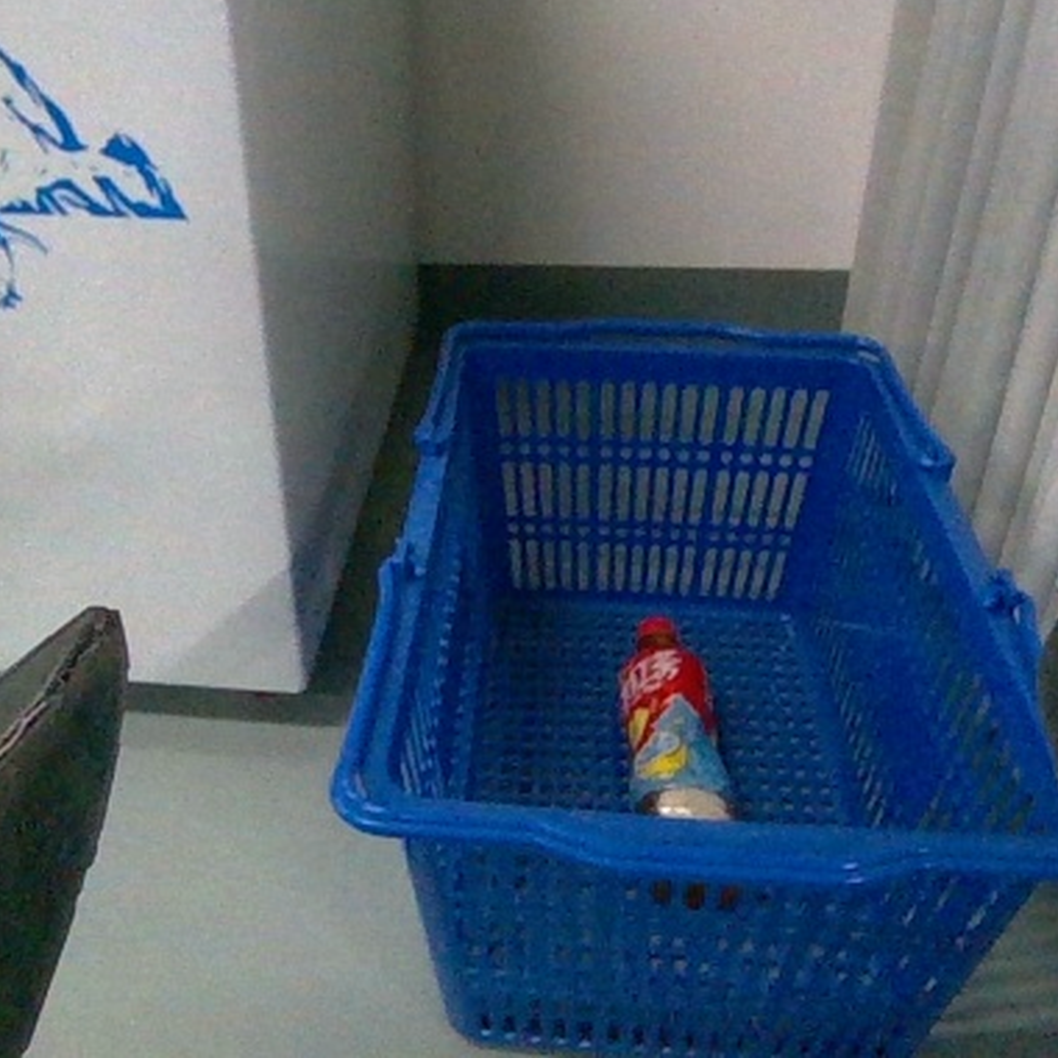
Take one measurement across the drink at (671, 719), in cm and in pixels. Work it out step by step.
Real size ≈ 6.0 cm
Opposite edges: (624, 725), (713, 715)
Size in pixels = sqrt((713 - 624)^2 + (725 - 715)^2) = 90 px
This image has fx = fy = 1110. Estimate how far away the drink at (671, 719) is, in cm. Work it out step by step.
Depth = focal length * real size / size in pixels = 1110 * 6.0 / 90 = 74.0 cm
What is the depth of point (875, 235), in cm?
108.1
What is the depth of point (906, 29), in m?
0.98
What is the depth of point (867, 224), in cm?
108.6
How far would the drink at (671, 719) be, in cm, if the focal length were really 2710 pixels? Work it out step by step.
Depth = focal length * real size / size in pixels = 2710 * 6.0 / 90 = 180.7 cm
